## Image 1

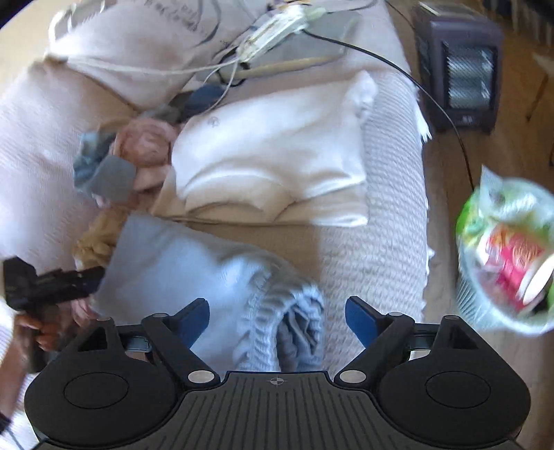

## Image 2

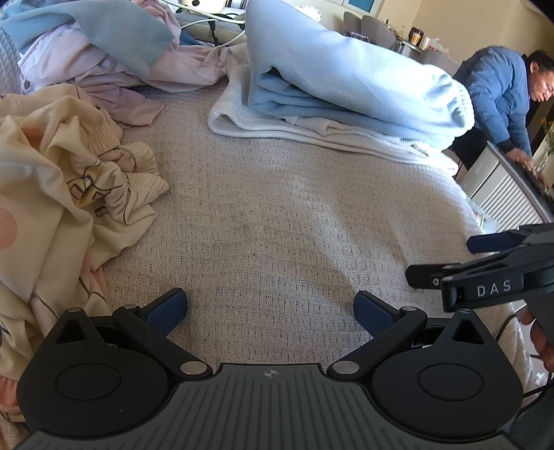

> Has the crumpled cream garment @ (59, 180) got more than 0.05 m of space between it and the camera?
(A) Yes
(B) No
A
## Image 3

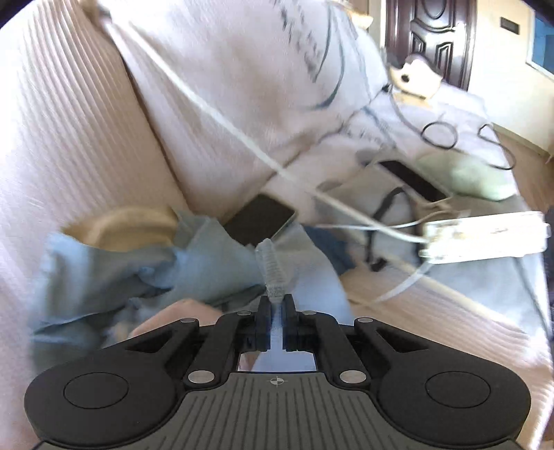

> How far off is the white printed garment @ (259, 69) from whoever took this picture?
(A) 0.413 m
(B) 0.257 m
A
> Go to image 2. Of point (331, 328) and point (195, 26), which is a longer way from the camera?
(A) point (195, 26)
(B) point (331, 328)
A
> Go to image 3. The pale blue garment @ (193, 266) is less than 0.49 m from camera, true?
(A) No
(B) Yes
B
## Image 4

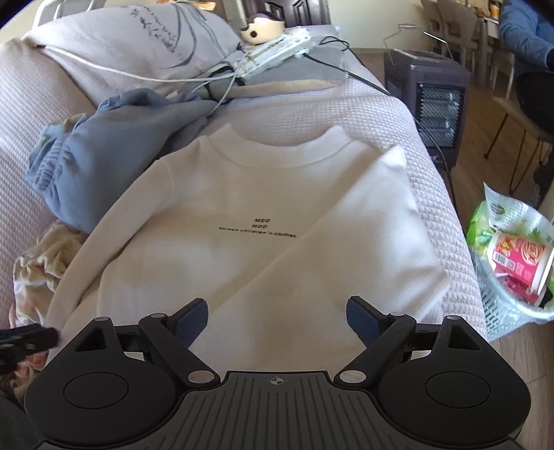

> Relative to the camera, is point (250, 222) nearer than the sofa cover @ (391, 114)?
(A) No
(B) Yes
B
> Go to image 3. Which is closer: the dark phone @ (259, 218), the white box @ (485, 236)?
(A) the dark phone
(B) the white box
B
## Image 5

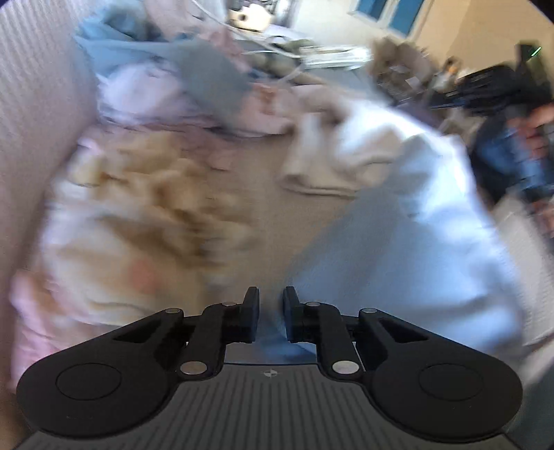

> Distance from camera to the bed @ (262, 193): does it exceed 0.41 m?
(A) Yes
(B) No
B
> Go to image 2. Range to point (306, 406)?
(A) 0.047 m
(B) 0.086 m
A
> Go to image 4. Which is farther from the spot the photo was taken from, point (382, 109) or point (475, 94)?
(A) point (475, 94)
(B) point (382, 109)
A
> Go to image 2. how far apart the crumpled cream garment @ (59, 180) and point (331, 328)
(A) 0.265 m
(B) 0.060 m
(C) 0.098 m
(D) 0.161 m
D
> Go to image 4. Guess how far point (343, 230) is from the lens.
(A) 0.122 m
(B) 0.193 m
B
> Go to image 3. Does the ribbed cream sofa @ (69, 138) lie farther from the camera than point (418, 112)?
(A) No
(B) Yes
A
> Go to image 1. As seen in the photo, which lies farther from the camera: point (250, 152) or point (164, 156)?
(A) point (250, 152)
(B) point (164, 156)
B
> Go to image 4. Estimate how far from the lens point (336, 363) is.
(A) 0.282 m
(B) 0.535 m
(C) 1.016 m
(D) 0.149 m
D
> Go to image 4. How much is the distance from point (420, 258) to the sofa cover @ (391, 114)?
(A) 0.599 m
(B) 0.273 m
B
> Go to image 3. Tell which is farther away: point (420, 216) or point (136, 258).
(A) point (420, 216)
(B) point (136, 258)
A
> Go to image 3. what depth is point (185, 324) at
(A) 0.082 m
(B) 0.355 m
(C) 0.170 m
A
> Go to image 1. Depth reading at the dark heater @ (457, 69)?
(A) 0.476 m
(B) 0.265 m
A
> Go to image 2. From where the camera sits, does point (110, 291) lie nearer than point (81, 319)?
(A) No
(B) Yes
A
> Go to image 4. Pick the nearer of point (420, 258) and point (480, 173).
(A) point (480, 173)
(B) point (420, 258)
B
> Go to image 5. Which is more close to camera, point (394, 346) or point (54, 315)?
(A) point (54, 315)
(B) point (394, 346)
B
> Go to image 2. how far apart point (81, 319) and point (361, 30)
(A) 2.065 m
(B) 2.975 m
B
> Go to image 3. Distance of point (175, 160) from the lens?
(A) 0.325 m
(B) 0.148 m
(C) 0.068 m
A
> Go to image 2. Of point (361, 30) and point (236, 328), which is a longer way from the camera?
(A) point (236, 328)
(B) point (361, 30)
B
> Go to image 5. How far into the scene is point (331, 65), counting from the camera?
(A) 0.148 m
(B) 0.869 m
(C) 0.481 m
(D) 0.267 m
C
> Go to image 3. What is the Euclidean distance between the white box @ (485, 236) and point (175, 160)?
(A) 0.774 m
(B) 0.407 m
B
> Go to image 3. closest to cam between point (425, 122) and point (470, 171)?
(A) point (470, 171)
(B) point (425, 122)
A
